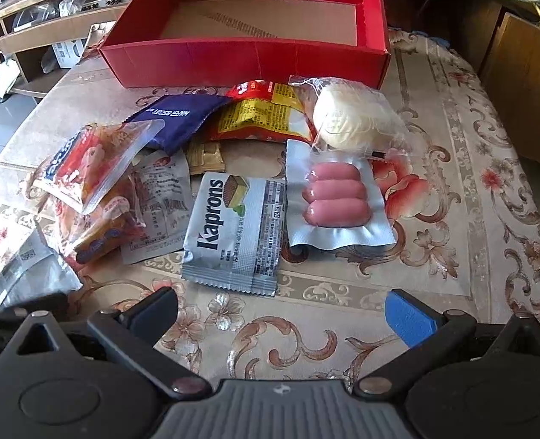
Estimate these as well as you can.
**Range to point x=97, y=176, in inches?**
Approximately 7.5 inches.

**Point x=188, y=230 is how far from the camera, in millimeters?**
Approximately 190 millimeters.

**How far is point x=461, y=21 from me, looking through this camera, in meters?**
Approximately 0.442 meters.

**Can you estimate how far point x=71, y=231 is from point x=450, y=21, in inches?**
Approximately 27.6 inches.

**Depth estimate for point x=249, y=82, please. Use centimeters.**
Approximately 27.1 centimeters.

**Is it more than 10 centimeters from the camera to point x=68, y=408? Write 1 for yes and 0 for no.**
0

